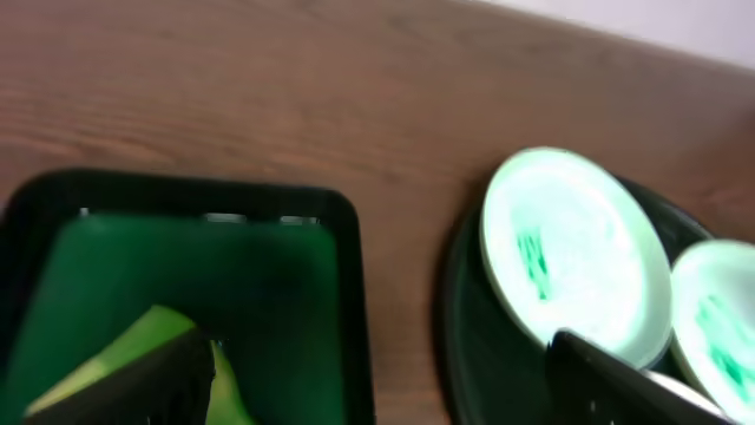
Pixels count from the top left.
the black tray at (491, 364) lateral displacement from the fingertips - 78 mm to the right
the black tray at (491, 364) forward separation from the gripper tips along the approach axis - 122 mm
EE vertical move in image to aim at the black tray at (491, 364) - Down
